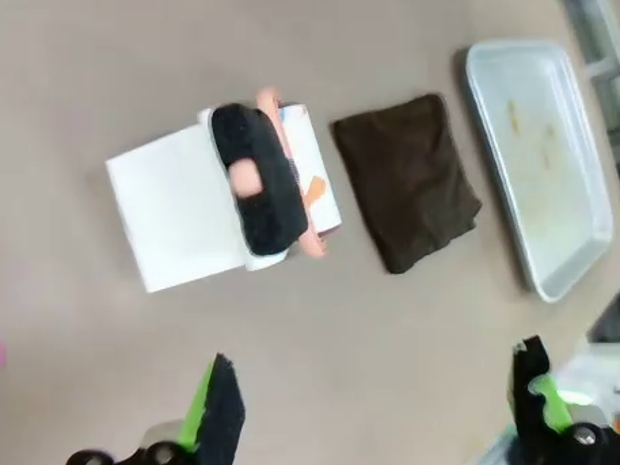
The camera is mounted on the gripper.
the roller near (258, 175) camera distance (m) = 0.248
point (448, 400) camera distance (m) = 0.512
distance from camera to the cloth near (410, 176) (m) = 0.497
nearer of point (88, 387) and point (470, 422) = point (88, 387)
